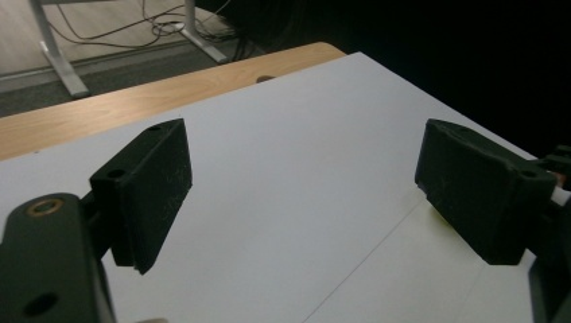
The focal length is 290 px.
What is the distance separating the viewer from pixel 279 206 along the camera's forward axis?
315 millimetres

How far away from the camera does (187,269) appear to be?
250mm

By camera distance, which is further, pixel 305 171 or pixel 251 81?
pixel 251 81

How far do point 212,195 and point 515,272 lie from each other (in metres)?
0.344

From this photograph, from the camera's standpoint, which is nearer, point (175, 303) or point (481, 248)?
point (481, 248)

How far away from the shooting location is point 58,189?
28.0 centimetres

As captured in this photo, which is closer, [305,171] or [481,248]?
[481,248]

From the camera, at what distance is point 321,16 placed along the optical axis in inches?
57.32

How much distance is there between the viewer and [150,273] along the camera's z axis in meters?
0.243

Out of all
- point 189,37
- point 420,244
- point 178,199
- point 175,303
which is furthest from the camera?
point 189,37

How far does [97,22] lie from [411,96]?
211.4 centimetres

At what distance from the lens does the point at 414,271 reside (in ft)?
0.967

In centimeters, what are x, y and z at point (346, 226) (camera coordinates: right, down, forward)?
(6.8, 7.1, 31.5)

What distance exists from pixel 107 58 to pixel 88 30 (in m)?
0.365

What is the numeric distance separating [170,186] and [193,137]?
288 millimetres

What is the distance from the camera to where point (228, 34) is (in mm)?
2109

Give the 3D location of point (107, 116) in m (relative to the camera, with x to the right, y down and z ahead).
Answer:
(-0.238, -0.060, 0.389)

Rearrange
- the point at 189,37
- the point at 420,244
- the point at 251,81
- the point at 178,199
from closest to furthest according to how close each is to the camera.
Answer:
1. the point at 178,199
2. the point at 420,244
3. the point at 251,81
4. the point at 189,37

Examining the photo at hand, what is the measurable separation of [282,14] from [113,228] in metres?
1.807

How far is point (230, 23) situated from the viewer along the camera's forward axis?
2178 mm

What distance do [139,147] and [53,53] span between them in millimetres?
1824

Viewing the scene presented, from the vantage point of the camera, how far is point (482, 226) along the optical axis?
0.247 ft

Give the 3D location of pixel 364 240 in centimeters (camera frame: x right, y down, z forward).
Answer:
(8.5, 8.4, 30.7)
